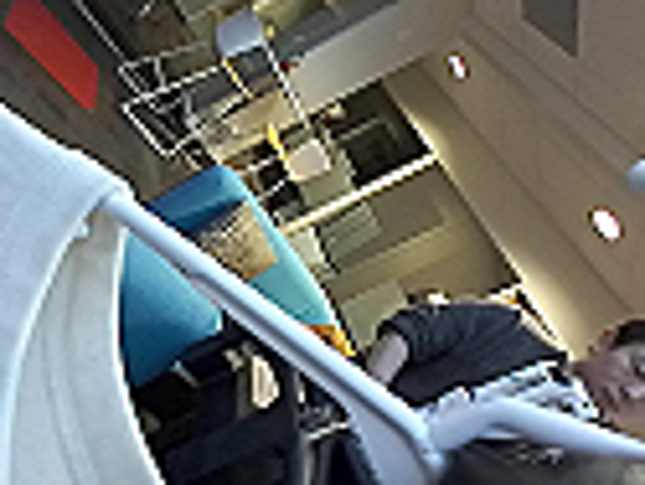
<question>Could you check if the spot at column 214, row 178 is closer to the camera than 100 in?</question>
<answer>Yep.</answer>
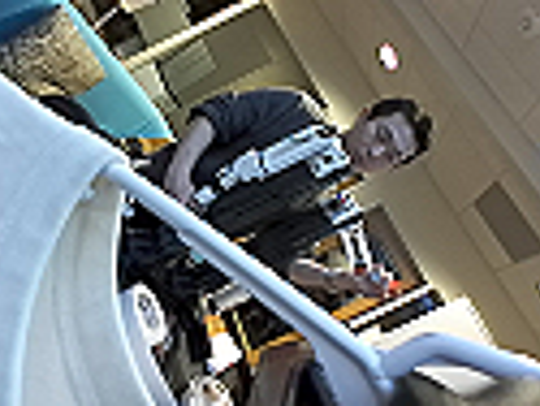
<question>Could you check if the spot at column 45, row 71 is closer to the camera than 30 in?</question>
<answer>Nope.</answer>
